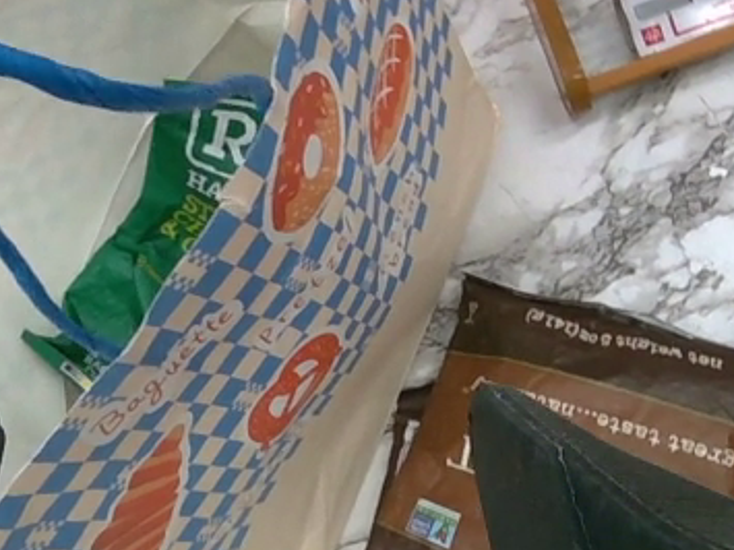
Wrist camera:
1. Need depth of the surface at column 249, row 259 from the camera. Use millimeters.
Around 231 millimeters.
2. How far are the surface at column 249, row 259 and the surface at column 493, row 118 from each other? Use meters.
Approximately 0.269 meters.
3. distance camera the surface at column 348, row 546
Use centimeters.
44.8 centimeters, roughly.
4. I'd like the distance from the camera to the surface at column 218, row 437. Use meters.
Looks like 0.277 meters.
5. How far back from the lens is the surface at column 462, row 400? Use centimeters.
Somewhere near 41.8 centimeters.
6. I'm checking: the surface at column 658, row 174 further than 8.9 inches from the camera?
yep
